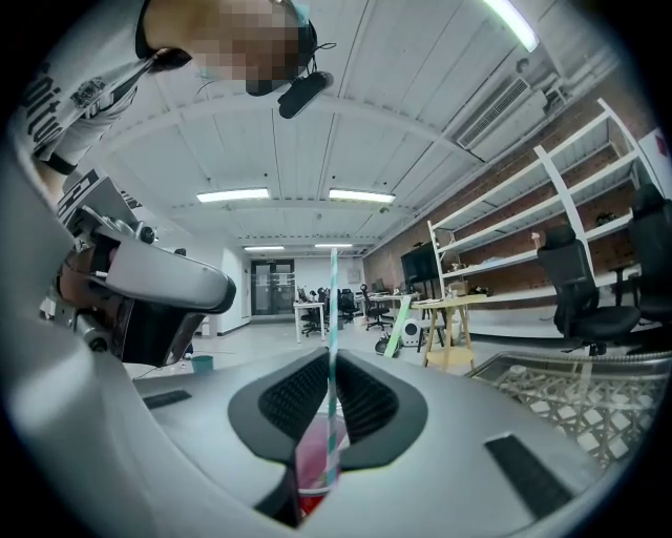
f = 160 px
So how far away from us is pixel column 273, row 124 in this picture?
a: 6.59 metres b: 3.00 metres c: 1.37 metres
c
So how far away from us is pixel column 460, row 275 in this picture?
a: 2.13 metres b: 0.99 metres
a
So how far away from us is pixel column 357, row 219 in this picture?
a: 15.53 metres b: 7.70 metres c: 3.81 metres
c
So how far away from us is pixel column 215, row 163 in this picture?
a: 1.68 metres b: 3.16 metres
a
